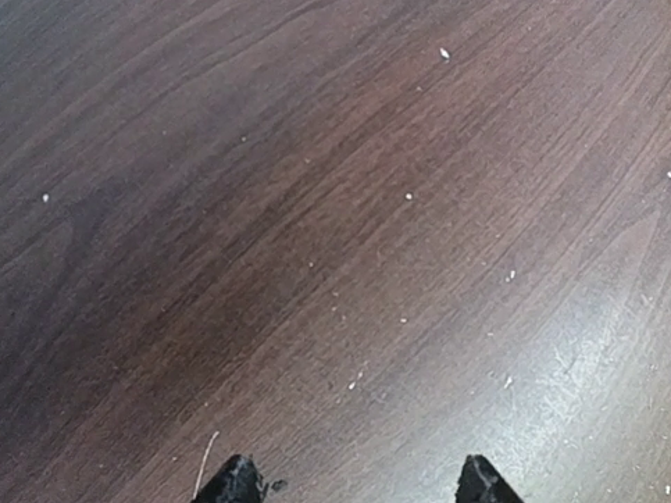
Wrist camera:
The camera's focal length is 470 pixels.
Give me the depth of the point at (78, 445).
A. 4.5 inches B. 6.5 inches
B
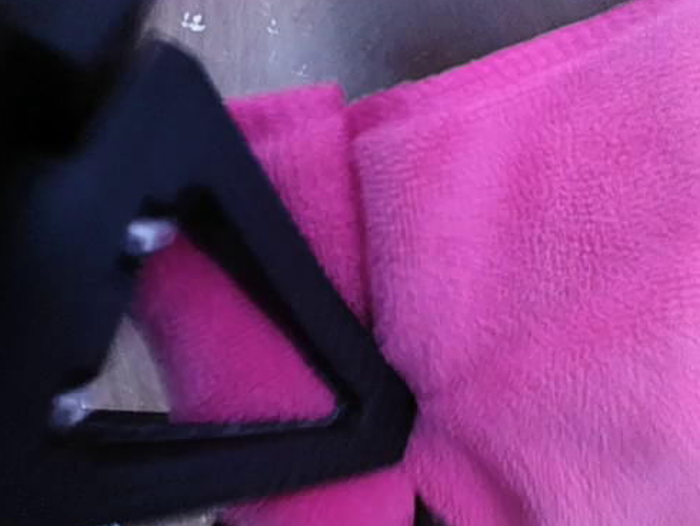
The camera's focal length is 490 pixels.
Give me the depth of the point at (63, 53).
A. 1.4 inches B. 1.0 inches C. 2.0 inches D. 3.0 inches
A
